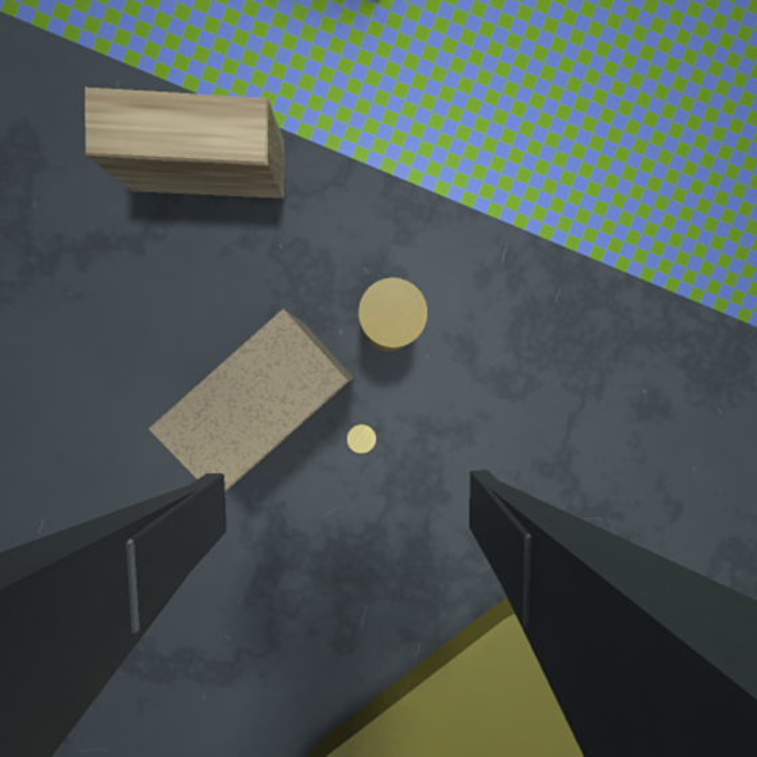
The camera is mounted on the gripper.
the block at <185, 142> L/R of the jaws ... left
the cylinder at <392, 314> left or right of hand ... right
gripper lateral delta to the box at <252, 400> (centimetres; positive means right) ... -5
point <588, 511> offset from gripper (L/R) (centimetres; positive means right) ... 16
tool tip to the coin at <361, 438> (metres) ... 0.10
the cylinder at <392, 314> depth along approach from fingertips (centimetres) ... 6
